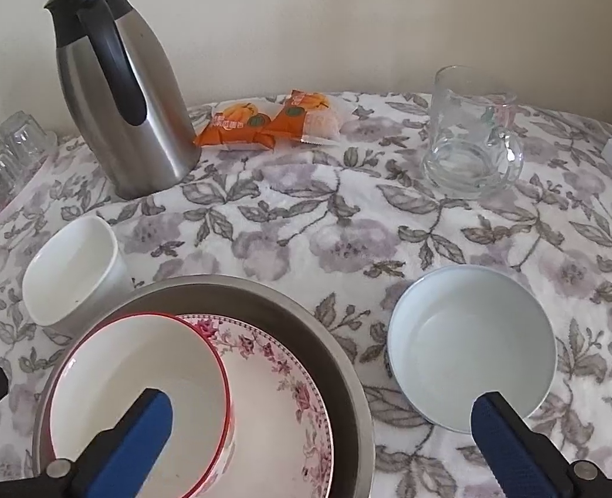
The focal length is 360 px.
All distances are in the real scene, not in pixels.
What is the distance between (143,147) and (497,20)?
503 millimetres

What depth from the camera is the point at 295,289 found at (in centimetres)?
29.8

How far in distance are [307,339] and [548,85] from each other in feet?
1.846

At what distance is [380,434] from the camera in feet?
0.713

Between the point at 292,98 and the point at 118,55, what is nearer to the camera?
the point at 118,55

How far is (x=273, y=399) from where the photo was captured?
0.215 metres

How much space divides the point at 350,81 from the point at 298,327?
43.3 centimetres

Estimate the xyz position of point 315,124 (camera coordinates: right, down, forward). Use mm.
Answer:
(10, -141, 390)

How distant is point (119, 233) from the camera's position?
0.367 meters

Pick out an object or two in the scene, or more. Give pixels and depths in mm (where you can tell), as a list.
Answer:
- steel basin (359,401): 183 mm
- white square bowl (69,278): 322 mm
- round white bowl (471,342): 229 mm
- red-rimmed white bowl (136,356): 201 mm
- glass mug (471,142)
- floral plate (289,460): 189 mm

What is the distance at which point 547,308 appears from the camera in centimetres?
25.3

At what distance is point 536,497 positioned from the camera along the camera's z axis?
0.054 meters

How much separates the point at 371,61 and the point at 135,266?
16.81 inches

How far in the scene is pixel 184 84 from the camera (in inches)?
20.87

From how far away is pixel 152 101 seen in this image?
33.7 cm

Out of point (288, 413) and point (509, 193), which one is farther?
point (509, 193)

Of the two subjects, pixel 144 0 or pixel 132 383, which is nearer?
pixel 132 383

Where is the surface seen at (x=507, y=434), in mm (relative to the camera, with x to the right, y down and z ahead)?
(52, 46, 73)
